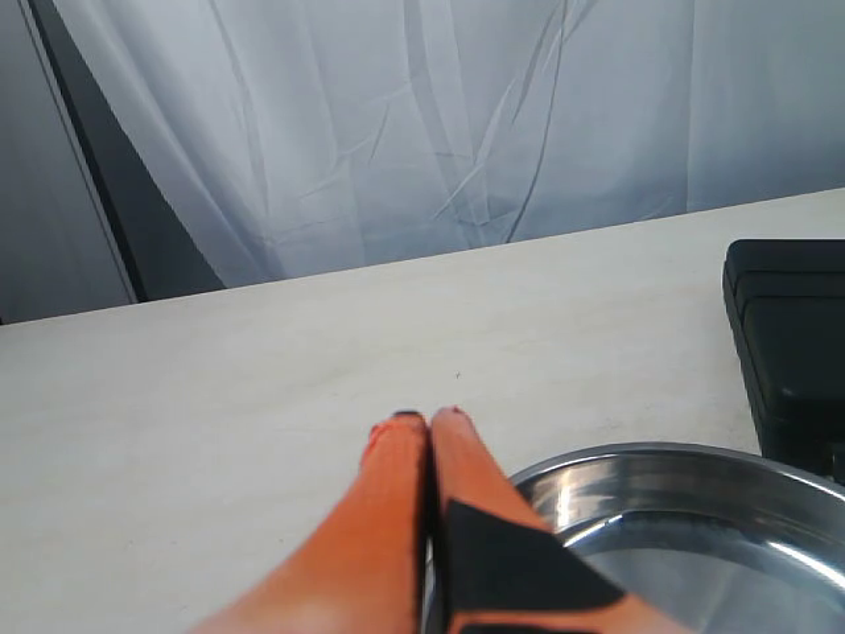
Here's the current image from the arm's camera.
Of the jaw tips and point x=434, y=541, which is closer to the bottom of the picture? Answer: point x=434, y=541
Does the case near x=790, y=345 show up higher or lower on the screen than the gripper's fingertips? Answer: higher
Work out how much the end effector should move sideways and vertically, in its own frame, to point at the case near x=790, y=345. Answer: right: 21.7 cm; down: 9.6 cm
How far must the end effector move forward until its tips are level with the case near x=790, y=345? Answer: 25.1 cm
